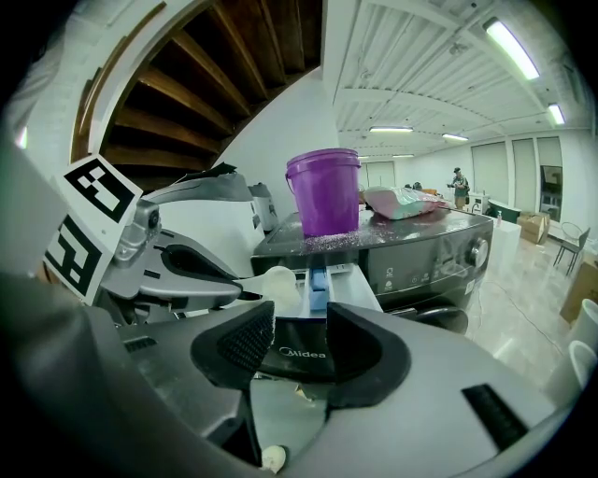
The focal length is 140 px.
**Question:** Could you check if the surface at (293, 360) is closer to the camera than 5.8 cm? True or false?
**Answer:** false

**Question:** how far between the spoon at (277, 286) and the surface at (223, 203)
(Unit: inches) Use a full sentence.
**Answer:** The 3D distance between the spoon at (277, 286) and the surface at (223, 203) comes to 14.4 in.

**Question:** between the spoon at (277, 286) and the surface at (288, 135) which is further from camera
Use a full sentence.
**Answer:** Out of the spoon at (277, 286) and the surface at (288, 135), the one further from the camera is the surface at (288, 135).

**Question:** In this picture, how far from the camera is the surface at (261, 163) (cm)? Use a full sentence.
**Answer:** Seen from the camera, the surface at (261, 163) lies at a depth of 149.5 cm.

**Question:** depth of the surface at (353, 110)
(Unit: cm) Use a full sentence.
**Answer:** The camera sees the surface at (353, 110) at a depth of 231.3 cm.

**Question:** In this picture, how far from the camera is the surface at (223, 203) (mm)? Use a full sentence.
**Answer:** Relative to the camera, the surface at (223, 203) sits at a depth of 423 mm.

